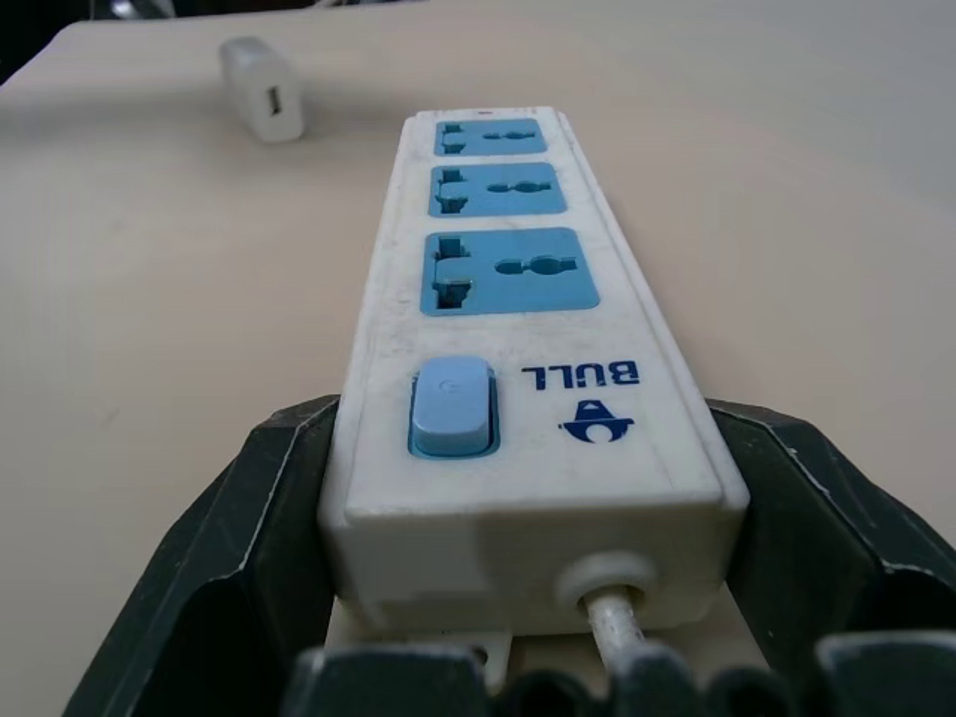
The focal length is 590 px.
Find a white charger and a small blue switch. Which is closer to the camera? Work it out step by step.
White charger: at (263, 88), depth ≈ 26.2 cm
Small blue switch: at (453, 387), depth ≈ 8.3 cm
Compare the depths: 8.3 < 26.2
Closer: small blue switch
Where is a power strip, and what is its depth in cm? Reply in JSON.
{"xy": [529, 462], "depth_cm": 7.7}
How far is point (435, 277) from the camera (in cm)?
11.6
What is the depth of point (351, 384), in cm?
9.1
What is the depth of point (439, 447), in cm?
7.7
